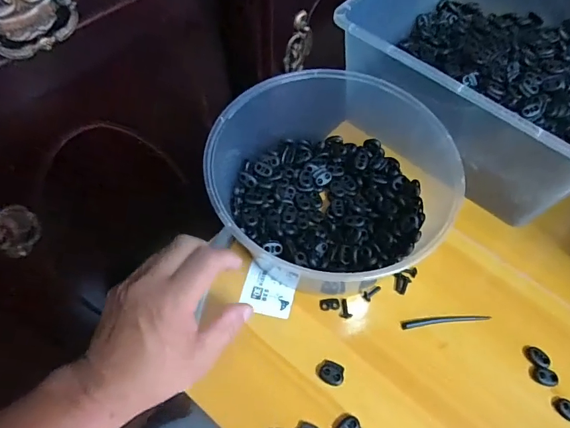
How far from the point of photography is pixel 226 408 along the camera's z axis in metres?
0.374

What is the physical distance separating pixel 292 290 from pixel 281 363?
0.226 feet

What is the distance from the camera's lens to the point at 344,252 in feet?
1.393

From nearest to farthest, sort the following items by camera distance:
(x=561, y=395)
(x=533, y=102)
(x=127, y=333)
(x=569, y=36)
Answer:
(x=127, y=333) < (x=561, y=395) < (x=533, y=102) < (x=569, y=36)

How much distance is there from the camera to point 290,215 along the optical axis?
450mm

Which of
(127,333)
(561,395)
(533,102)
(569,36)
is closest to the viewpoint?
(127,333)

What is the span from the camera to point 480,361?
0.391 m

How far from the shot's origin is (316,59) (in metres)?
0.551

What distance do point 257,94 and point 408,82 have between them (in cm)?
16.2

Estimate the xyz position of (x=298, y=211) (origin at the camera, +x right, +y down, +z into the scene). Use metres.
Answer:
(0.014, -0.003, 0.458)

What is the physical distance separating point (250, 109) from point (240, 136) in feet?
0.095

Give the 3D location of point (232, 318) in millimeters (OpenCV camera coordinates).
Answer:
(-42, 83, 354)

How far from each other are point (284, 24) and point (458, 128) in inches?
8.68

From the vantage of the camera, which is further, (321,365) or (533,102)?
(533,102)

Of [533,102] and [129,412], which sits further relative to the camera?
[533,102]

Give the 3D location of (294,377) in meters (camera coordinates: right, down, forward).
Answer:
(0.009, 0.145, 0.388)

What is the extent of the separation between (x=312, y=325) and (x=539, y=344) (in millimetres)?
216

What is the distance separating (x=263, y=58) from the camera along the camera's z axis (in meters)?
0.498

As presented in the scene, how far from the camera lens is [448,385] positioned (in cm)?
38.2

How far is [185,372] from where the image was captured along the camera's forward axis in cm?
32.9

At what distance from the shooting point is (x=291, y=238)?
0.419 meters

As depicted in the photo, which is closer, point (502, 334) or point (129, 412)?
point (129, 412)

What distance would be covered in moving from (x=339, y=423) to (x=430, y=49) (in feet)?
1.443
